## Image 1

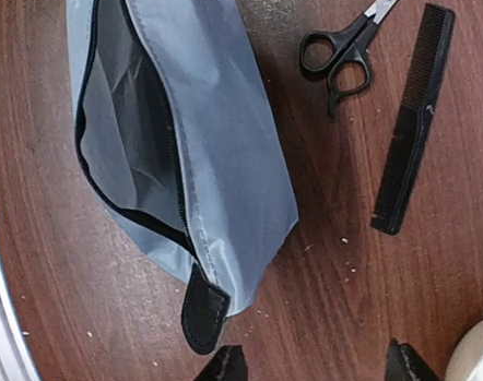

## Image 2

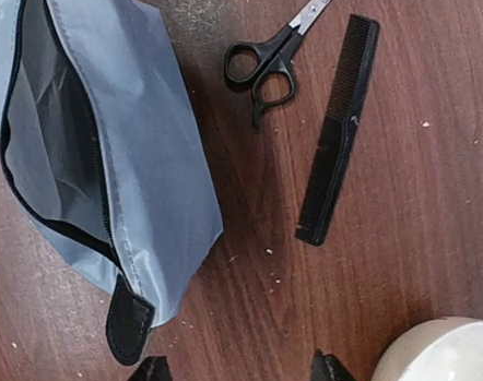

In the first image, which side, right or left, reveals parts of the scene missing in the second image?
Left.
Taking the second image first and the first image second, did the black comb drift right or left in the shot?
Right.
